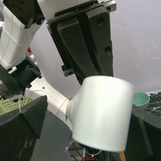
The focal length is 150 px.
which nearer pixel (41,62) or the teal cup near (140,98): teal cup near (140,98)
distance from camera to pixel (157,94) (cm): 62.9
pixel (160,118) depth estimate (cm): 8.5
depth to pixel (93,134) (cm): 8.7
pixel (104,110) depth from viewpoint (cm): 8.8
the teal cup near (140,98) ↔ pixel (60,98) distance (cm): 34.9
